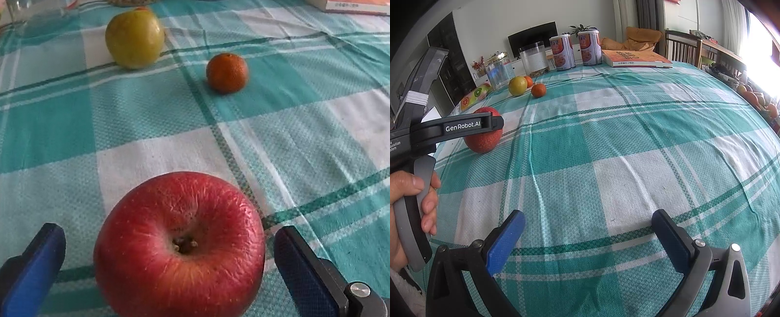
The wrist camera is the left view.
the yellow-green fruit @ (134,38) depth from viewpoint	21.4 centimetres.
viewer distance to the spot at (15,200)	16.0 centimetres.
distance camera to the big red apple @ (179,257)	9.3 centimetres.
